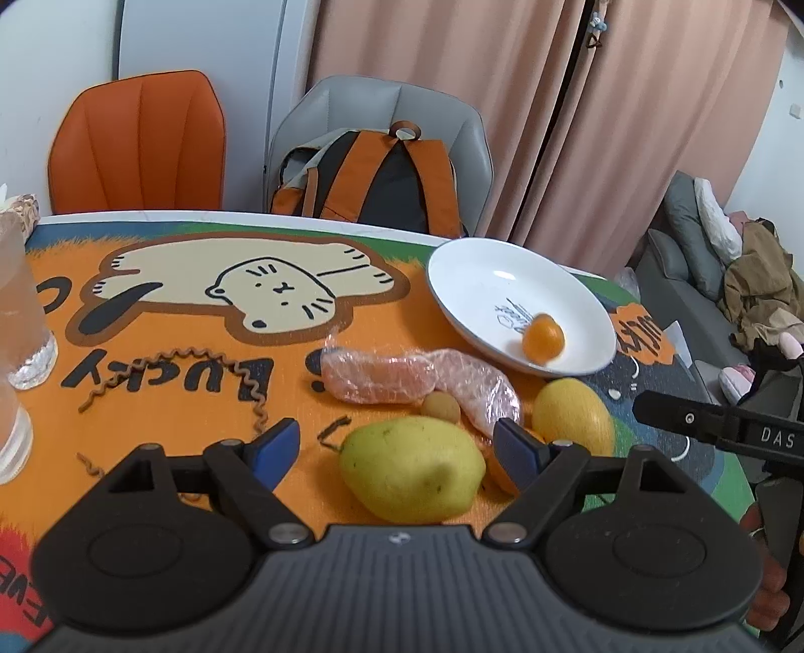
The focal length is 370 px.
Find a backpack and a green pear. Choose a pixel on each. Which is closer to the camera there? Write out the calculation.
Backpack: pixel (395, 180), depth ≈ 65.6 cm
Green pear: pixel (414, 470), depth ≈ 17.5 cm
Compare the depths: 17.5 < 65.6
Answer: green pear
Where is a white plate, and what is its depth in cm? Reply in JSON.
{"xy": [490, 287], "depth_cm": 39.8}
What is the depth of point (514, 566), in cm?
5.0
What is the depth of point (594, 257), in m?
1.80
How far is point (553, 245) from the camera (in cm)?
171.1
